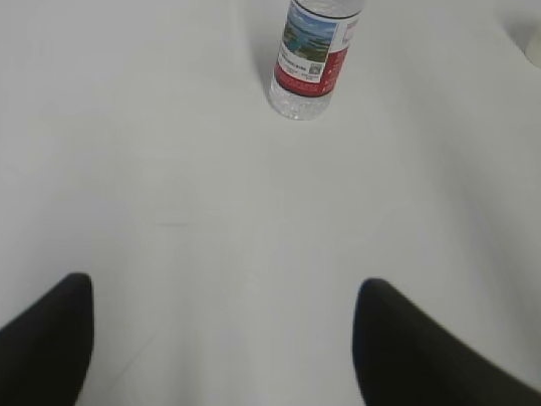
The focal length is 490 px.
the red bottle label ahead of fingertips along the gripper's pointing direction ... 0.330m
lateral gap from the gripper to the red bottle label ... right by 0.075m
